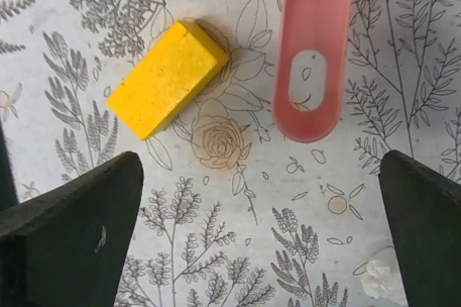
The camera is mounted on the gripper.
Question: Which way should the wrist shift in the image, left or right, to go from hovering above the yellow brick located at (x=166, y=78) to hovering above the white paper scrap located at (x=380, y=276)?
Options: left | right
Answer: right

Question: Reading the image line by line, starting at the top like a page of text, which of the yellow brick located at (x=166, y=78) or the white paper scrap located at (x=380, y=276) comes earlier?
Options: the white paper scrap | the yellow brick
Answer: the yellow brick

Question: Turning the photo 90 degrees so its left edge becomes the bottom, would the white paper scrap located at (x=380, y=276) be above or below the gripper?
Options: above | below
Answer: above

